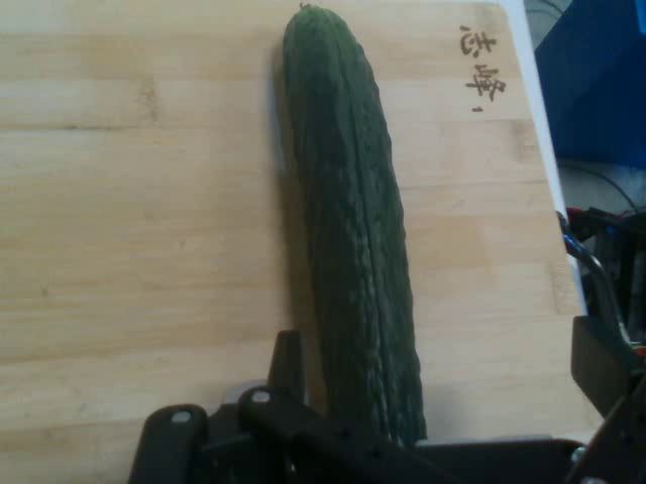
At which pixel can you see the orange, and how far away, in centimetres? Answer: I don't see an orange.
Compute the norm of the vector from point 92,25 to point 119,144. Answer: 6 cm
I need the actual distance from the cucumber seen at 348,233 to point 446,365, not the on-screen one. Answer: 7 cm
